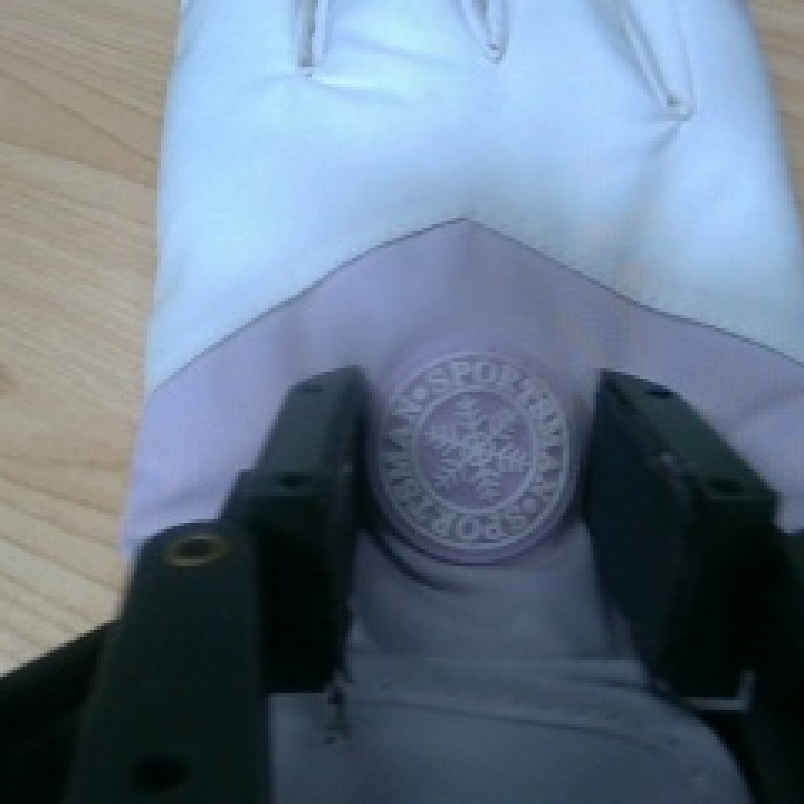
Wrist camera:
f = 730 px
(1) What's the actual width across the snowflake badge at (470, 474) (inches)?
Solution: I'd estimate 1.0 inches.
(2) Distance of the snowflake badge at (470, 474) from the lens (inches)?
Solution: It's 3.7 inches away.
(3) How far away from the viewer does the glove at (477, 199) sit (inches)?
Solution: Somewhere near 4.0 inches.
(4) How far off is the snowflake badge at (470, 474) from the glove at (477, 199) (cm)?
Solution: Estimated: 3.9 centimeters.
